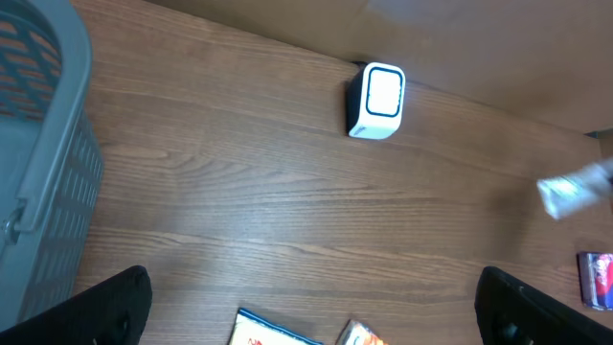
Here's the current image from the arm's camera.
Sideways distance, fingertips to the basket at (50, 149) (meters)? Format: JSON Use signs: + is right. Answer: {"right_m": -0.168}
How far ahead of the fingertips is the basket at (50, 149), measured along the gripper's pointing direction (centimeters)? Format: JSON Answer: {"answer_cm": 11.6}
